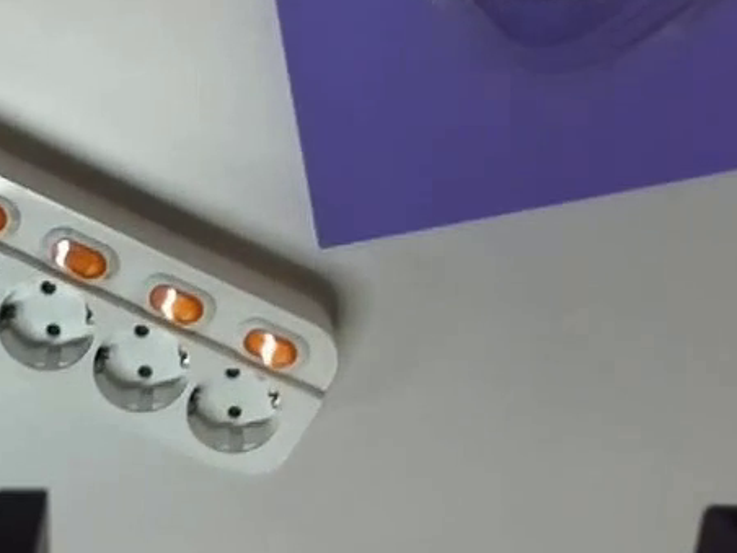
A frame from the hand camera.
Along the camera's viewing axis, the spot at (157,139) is 478 mm out.
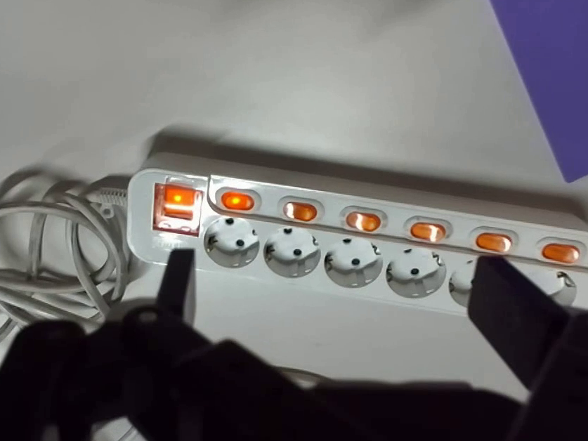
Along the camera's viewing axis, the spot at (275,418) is 80 mm out.
